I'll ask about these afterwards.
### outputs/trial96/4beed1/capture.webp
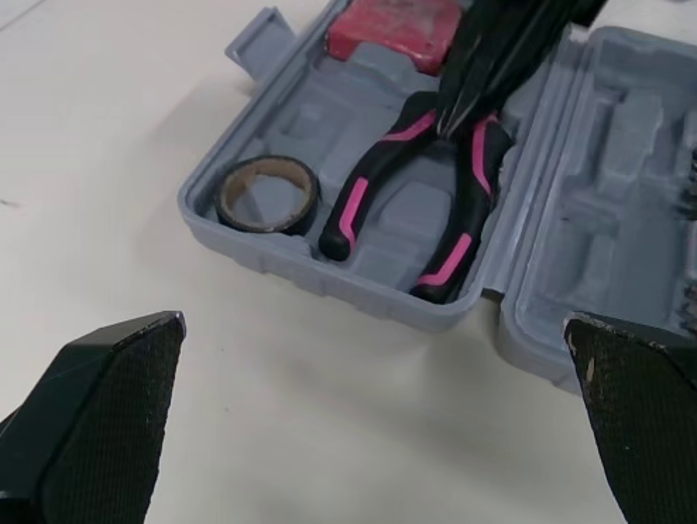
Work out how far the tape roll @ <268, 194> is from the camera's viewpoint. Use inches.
9.3 in
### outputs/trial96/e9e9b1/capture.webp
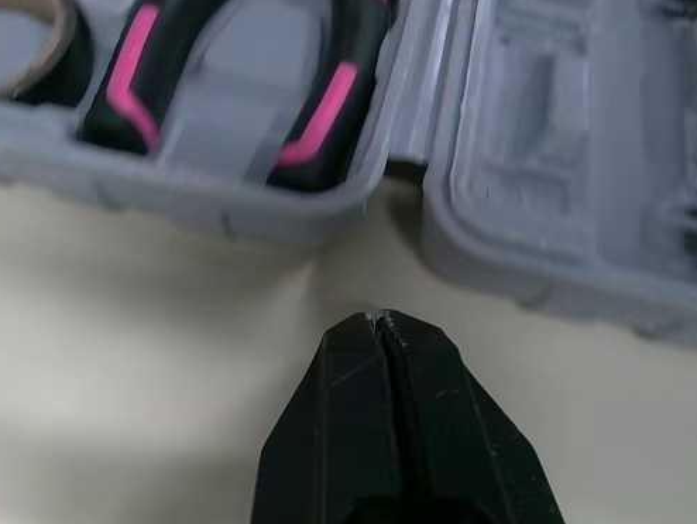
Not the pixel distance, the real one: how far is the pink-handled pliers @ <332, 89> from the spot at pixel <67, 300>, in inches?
2.7 in
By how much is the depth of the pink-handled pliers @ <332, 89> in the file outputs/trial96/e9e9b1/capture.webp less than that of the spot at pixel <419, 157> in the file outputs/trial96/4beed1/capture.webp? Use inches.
5.4 in
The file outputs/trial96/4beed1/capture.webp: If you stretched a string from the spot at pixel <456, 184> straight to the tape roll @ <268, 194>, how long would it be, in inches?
3.1 in
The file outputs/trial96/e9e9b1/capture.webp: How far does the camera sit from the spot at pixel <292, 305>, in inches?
4.4 in
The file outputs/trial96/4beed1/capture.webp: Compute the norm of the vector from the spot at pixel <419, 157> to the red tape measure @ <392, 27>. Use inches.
3.2 in
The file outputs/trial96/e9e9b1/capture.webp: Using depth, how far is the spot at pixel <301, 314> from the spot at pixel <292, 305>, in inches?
0.1 in
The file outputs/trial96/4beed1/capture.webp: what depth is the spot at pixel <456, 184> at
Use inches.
9.2 in
